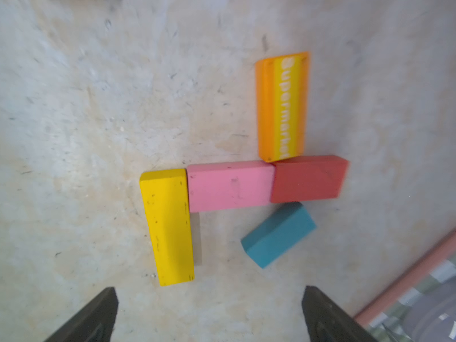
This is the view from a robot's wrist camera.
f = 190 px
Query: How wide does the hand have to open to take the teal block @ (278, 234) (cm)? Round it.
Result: Somewhere near 3 cm.
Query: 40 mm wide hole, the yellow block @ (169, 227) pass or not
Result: Yes.
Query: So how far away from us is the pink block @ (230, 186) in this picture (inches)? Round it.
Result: Close to 5 in.
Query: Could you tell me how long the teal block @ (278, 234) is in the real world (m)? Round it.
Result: Around 0.06 m, longest side.
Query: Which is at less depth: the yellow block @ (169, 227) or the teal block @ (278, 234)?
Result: The nearer one is the yellow block.
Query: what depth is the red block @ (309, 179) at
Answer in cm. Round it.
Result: The depth is 14 cm.
